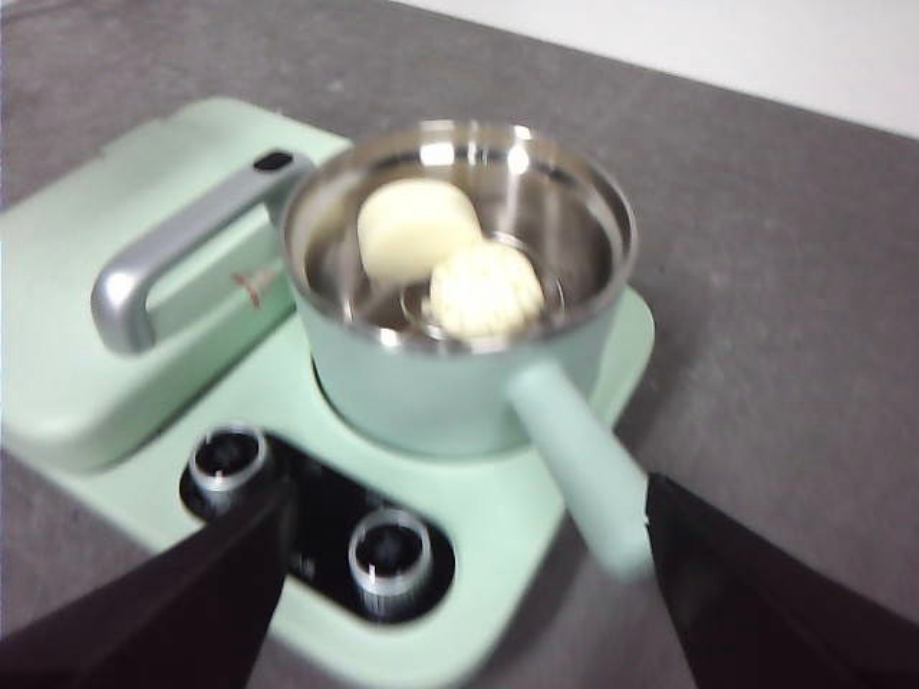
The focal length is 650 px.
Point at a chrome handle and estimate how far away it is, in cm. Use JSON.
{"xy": [125, 280], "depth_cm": 28.2}
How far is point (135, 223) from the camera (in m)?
0.361
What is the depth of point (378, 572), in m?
0.250
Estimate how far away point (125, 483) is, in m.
0.294
